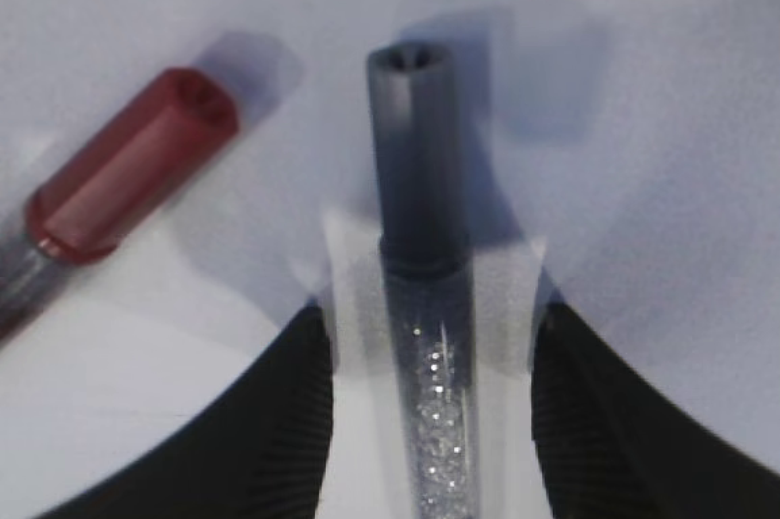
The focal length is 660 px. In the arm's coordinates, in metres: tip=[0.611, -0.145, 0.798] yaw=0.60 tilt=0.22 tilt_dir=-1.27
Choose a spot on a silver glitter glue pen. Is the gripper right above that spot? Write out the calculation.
Silver glitter glue pen: pixel (426, 295)
Going straight down, the gripper lands at: (428, 326)
Error right in the image ~ 0.000 m
Error up in the image ~ 0.021 m
Image right, in the arm's axes = (cos(yaw), sin(yaw)) = (cos(0.60), sin(0.60)) = (0.825, 0.565)
Image up, in the arm's axes = (-sin(yaw), cos(yaw)) = (-0.565, 0.825)
Move = error right * image right + error up * image up = 0.000 * (0.825, 0.565) + 0.021 * (-0.565, 0.825) = (-0.012, 0.017) m
Target = tip + move = (0.611, -0.145) + (-0.012, 0.017) = (0.599, -0.128) m
Distance to move = sqrt((-0.012)**2 + 0.017**2) = 0.021 m
Lined up (within 0.02 m)? 0.021 >= 0.02, so no
